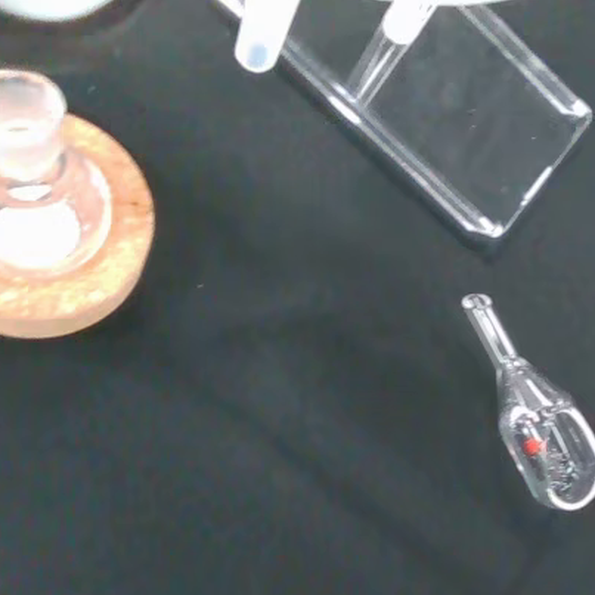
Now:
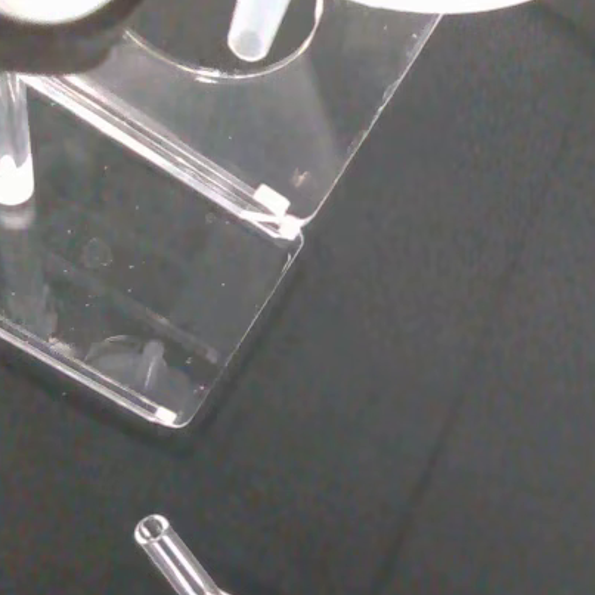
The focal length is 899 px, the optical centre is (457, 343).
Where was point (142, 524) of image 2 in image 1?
[467, 298]
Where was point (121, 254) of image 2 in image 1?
[466, 100]
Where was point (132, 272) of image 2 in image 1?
[471, 115]
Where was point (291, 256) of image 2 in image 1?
[579, 128]
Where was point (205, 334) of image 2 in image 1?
[516, 174]
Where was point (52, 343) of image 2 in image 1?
[415, 152]
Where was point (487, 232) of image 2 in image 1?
out of view
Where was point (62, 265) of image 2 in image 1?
[427, 97]
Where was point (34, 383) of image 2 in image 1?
[401, 178]
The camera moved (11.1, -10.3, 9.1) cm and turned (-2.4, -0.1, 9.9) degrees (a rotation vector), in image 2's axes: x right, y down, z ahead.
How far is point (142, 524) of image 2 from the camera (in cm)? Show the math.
Match in image 1: (467, 298)
Lens distortion: small
Corrected for the turn = (467, 298) rotated by (2.4, 0.1, -9.9) degrees = (457, 259)
Shift in x = 457 - 142 = 315 px
Pixels from centre = 457 - 457 = 0 px
Depth = (focal length · move right - pixels from centre · move ahead) / shift = (899 · 11.1 - 0 · 9.1) / 315 = (9978.9 - 0) / 315 = 9978.9 / 315 = 31.7 cm
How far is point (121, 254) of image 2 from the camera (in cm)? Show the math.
Match in image 1: (466, 100)
Lens distortion: small
Corrected for the turn = (466, 100) rotated by (2.4, 0.1, -9.9) degrees = (422, 61)
Shift in x = 422 - 121 = 301 px
Pixels from centre = 422 - 457 = -35 px
Depth = (focal length · move right - pixels from centre · move ahead) / shift = (899 · 11.1 - (-35) · 9.1) / 301 = (9978.9 - (-318.5)) / 301 = 10297.4 / 301 = 34.2 cm
